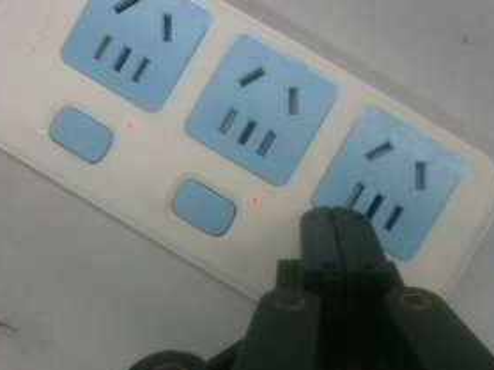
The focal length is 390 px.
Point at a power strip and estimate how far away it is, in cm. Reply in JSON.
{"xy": [153, 98], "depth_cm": 11.0}
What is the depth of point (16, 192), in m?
0.139
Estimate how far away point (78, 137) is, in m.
0.111
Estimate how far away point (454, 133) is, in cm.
13.8
